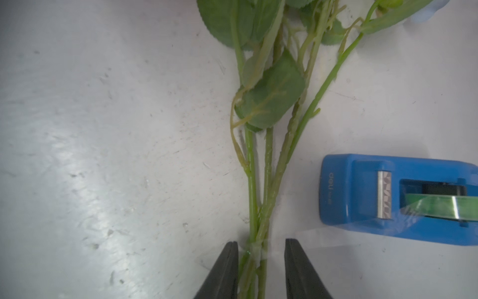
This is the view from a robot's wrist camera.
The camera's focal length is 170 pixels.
Q1. in gripper frame, up/down to the stems near column 252, row 174 in mm? Reply in plain English.
A1. From the hand camera's perspective, the stems near column 252, row 174 is offset from the gripper centerline by 27mm up.

Q2. I want to know how far the stems near column 252, row 174 is from the camera. In mm, please. Reply in plain English.
A2. The stems near column 252, row 174 appears at a camera distance of 109mm.

